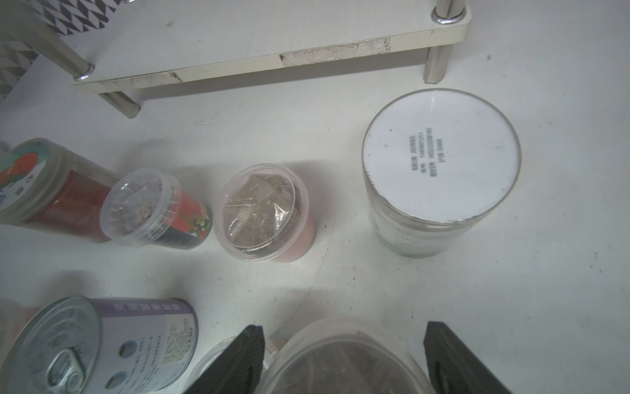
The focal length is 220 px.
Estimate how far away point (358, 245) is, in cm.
21.3
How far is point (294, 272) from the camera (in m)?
0.215
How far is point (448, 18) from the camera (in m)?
0.198
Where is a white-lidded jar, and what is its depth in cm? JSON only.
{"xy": [443, 148], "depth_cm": 12.4}
